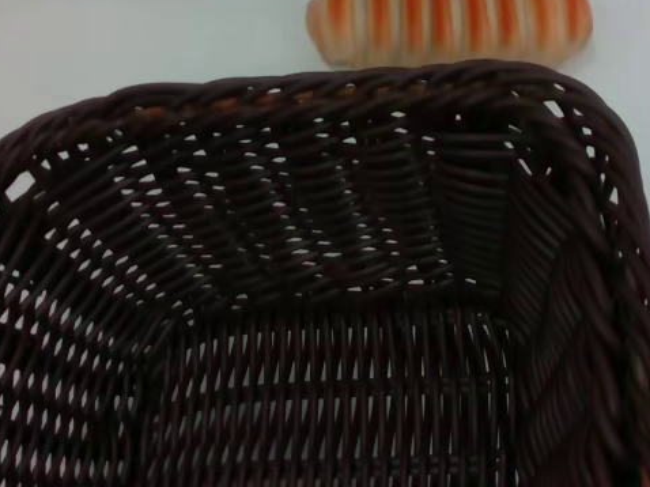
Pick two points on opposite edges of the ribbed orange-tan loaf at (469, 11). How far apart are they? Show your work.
Actual size ≈ 14.2 cm
Endpoints: (306, 14), (589, 10)
Size in the image = √((589 - 306)² + (14 - 10)²) = 283 px
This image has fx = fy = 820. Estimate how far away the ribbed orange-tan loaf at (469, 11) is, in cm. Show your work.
Depth = focal length · actual size / size in the image = 820 · 14.2 / 283 = 41.1 cm
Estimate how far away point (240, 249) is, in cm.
31.8
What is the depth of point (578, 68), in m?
0.439
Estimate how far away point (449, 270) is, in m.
0.334
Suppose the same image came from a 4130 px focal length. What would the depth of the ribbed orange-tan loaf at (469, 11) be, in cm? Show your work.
Depth = focal length · actual size / size in the image = 4130 · 14.2 / 283 = 207.2 cm
